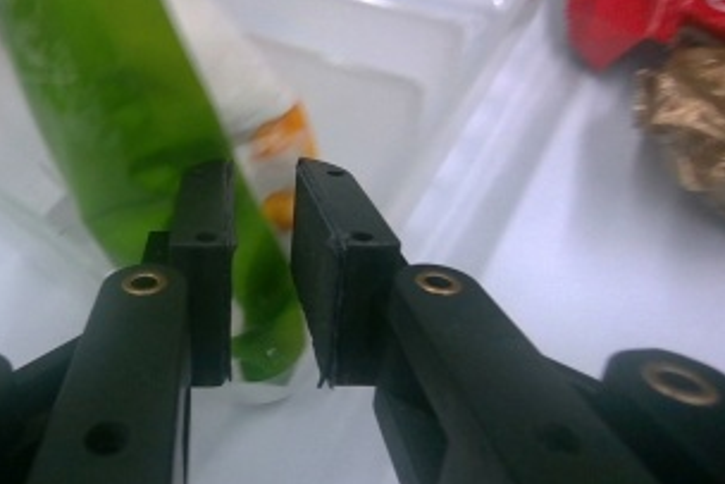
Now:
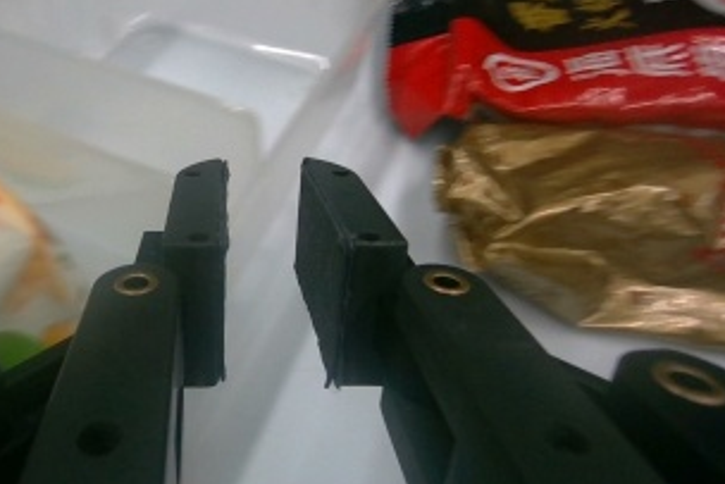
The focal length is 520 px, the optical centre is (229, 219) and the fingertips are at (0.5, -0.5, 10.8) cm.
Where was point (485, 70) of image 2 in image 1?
out of view
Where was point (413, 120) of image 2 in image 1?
[602, 49]
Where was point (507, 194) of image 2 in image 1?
out of view
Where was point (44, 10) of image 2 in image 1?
out of view
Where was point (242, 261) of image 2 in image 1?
[417, 193]
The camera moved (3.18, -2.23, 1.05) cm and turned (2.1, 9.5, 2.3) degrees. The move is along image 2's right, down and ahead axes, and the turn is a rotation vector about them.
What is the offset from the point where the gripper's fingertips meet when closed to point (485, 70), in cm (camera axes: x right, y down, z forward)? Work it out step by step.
Same point in image 1: out of view, so can't triangulate
Depth by eye ≈ 20.5 cm
Right of the camera ≈ 10.2 cm
Down from the camera ≈ -6.0 cm
Offset = (right, down, depth) - fingertips = (10.2, -6.0, 20.5) - (0.5, -0.5, 10.8) = (9.7, -5.5, 9.7) cm
Between the fingers? no
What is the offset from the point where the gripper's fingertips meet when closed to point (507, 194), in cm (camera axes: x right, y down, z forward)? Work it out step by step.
Same point in image 1: out of view, so can't triangulate
Depth by eye ≈ 17.2 cm
Right of the camera = (x - centre x) × depth / focal length = (507 - 229) × 17.2 / 520 = 9.2 cm
Down from the camera = (y - centre y) × depth / focal length = (194 - 219) × 17.2 / 520 = -0.8 cm
Offset = (right, down, depth) - fingertips = (9.2, -0.8, 17.2) - (0.5, -0.5, 10.8) = (8.7, -0.3, 6.4) cm
Between the fingers? no
